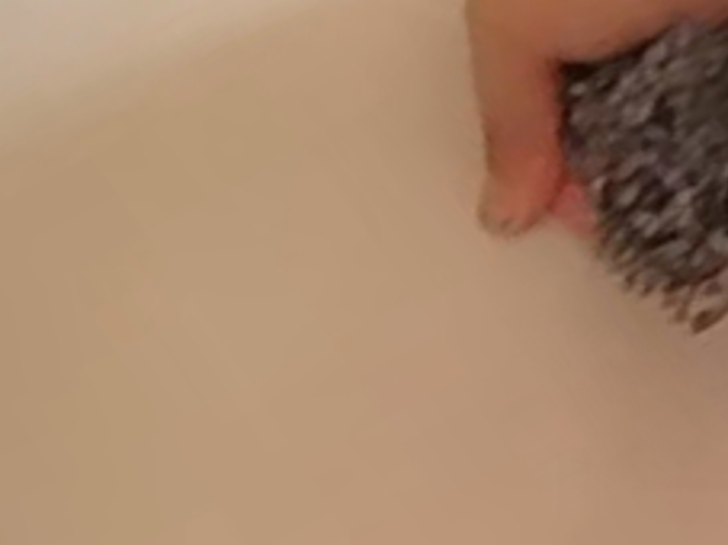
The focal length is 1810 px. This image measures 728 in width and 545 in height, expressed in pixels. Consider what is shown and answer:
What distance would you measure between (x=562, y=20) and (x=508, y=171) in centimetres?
4.0

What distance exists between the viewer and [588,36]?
0.40 metres

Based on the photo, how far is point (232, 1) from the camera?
1.516 ft

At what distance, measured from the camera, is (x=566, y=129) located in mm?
409

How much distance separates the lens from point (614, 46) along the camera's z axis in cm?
39.7

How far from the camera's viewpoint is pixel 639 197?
370 mm

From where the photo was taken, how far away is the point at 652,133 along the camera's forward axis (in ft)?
1.22

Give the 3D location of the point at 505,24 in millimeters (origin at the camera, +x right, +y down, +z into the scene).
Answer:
(31, -55, 400)

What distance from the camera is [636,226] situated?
0.37 meters

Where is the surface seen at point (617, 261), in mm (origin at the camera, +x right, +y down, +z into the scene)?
(52, -2, 368)

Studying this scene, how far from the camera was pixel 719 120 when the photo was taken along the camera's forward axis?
37.2cm

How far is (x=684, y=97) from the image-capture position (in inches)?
14.67

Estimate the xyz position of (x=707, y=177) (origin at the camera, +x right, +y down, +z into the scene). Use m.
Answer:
(0.069, -0.019, 0.362)
